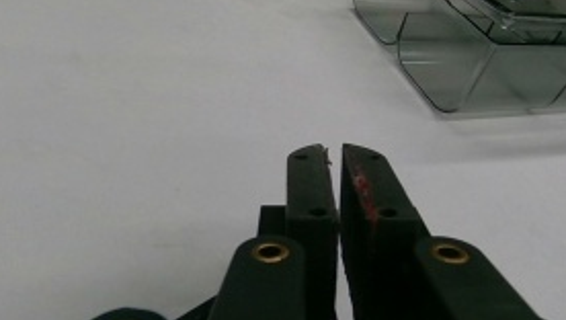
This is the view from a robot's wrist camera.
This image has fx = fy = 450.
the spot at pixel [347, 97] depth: 21.0 centimetres
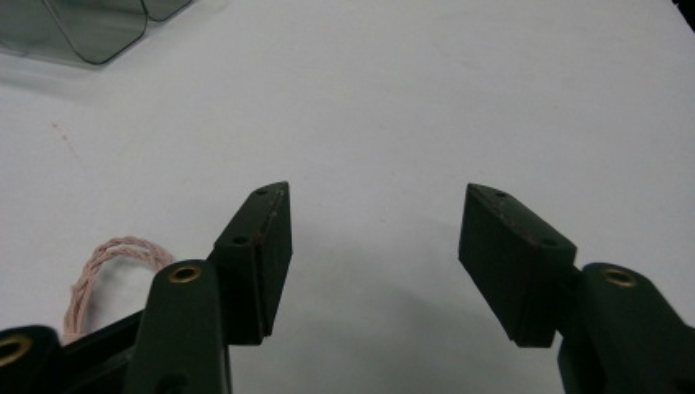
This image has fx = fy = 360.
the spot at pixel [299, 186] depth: 15.3 centimetres
